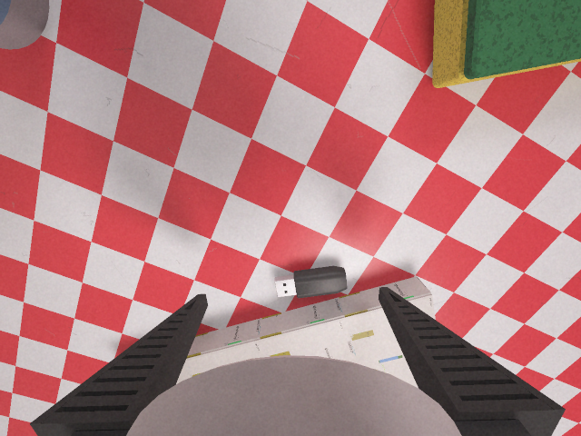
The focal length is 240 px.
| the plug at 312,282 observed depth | 14.1 cm. |
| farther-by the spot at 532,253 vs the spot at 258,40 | 4.1 cm. |
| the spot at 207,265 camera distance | 14.8 cm. |
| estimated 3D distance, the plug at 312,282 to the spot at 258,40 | 12.6 cm. |
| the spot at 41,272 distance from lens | 14.8 cm. |
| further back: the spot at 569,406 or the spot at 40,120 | The spot at 569,406. |
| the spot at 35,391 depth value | 18.4 cm. |
